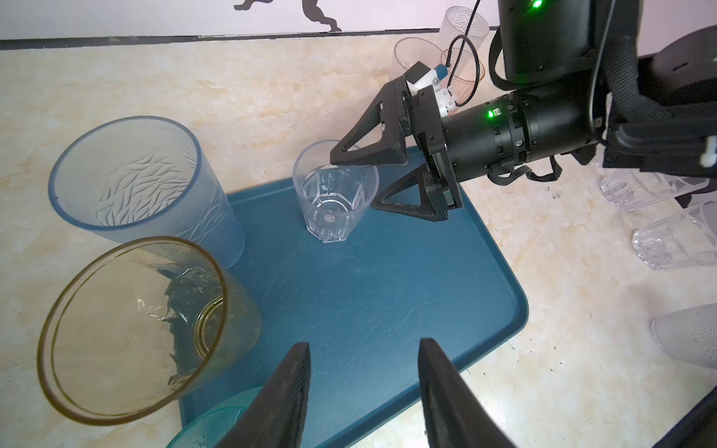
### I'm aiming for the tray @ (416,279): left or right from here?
right

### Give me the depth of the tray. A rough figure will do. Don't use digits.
three hundred nine millimetres

